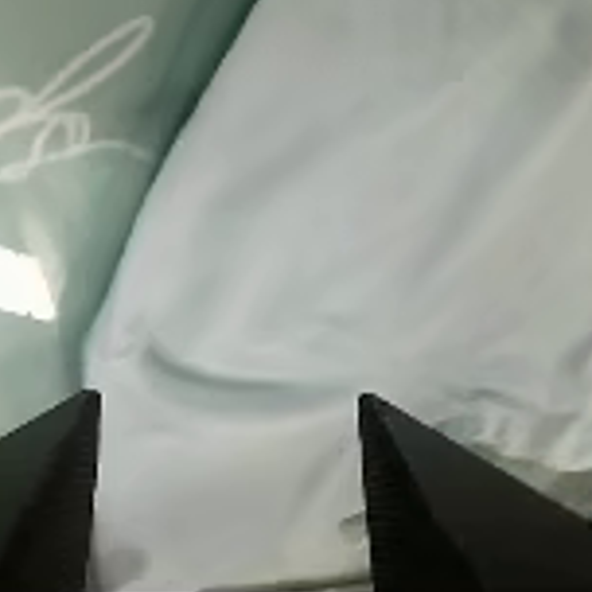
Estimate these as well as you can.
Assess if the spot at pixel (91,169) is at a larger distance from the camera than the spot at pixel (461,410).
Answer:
nope
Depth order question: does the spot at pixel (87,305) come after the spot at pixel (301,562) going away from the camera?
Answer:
nope
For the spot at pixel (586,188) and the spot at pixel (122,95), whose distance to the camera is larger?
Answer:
the spot at pixel (586,188)
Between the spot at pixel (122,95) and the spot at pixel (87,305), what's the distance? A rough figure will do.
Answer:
6 centimetres
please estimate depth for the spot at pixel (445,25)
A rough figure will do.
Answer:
24 centimetres
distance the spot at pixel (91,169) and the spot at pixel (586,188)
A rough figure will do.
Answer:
21 centimetres
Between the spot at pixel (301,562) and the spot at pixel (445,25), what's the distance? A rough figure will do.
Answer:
31 centimetres
